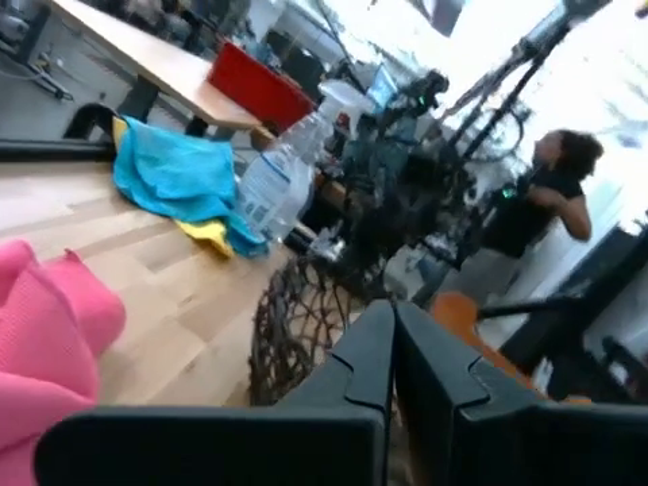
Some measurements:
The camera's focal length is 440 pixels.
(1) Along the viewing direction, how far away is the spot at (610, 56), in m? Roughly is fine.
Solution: Around 3.55 meters.
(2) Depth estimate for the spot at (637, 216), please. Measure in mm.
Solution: Its depth is about 3725 millimeters.
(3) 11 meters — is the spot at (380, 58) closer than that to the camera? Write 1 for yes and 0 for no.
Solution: 1
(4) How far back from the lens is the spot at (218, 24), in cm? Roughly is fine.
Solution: Somewhere near 480 centimeters.
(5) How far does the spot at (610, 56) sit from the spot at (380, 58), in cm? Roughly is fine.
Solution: 225 centimeters
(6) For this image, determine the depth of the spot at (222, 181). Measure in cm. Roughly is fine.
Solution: Depth: 65 centimeters.
